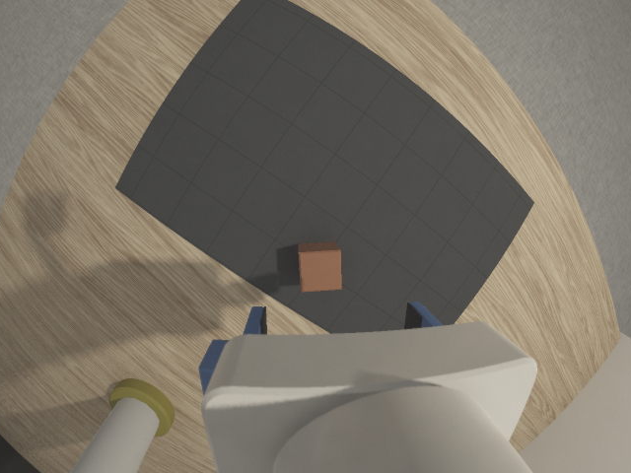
the point at x=178, y=415 left or right of hand:
left
side offset from the fingertips to the point at x=420, y=279:
right 0.11m
the block forward offset from the fingertips along the tool axis:
0.10m
hand-cam up/down offset from the gripper axis to the point at x=178, y=415:
down 0.22m
the point at x=100, y=137 height off gripper centerline, wrist view:
up 0.13m
end effector approach distance the point at x=178, y=415:
0.15m
